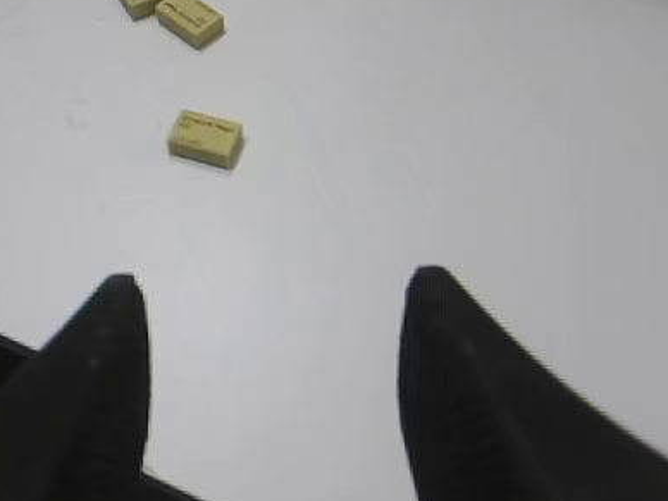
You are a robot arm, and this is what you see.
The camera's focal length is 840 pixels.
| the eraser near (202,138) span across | 2.1 centimeters. |
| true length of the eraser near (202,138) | 3.2 centimeters. |
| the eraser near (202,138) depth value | 38.5 centimeters. |
